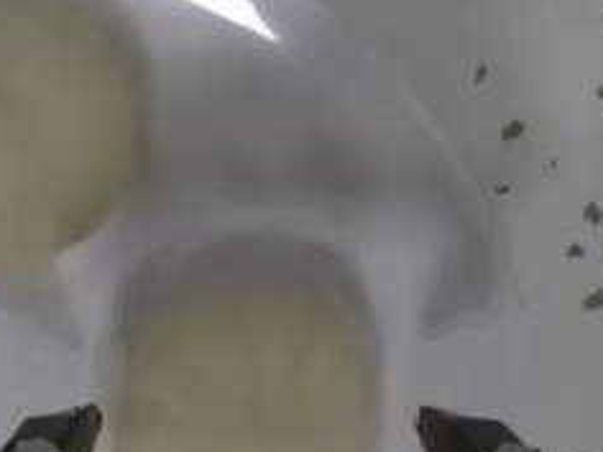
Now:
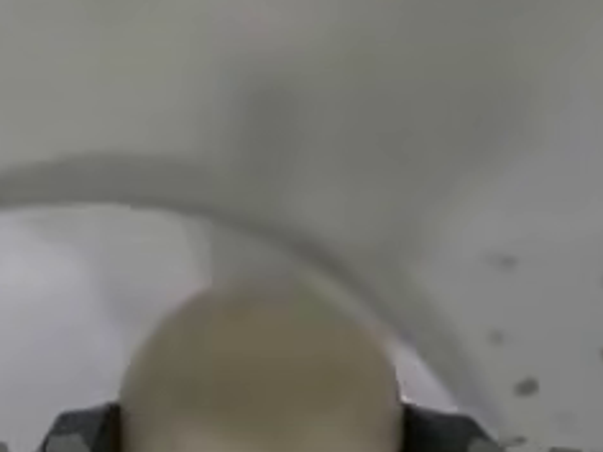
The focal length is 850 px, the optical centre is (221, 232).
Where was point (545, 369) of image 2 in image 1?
[536, 110]
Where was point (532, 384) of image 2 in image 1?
[520, 126]
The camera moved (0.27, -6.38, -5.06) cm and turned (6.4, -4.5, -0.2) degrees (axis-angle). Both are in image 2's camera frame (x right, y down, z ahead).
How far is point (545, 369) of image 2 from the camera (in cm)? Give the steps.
Match in image 1: (536, 110)
Lens distortion: small
With the camera's turn undone = (536, 110) rotated by (-6.4, 4.5, 0.2) degrees = (611, 205)
Parallax in y = 205 - 369 = -164 px
Pixels from centre = 205 - 232 = -27 px
Depth = (focal length · move down - pixels from centre · move ahead) / parallax = (850 · (-6.38) - (-27) · (-5.06)) / (-164) = (-5423 - 136.62) / (-164) = -5559.62 / (-164) = 33.9 cm
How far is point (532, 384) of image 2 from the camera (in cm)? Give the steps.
Match in image 1: (520, 126)
Lens distortion: small
With the camera's turn undone = (520, 126) rotated by (-6.4, 4.5, 0.2) degrees = (595, 221)
Parallax in y = 221 - 384 = -163 px
Pixels from centre = 221 - 232 = -11 px
Depth = (focal length · move down - pixels from centre · move ahead) / parallax = (850 · (-6.38) - (-11) · (-5.06)) / (-163) = (-5423 - 55.66) / (-163) = -5478.66 / (-163) = 33.6 cm
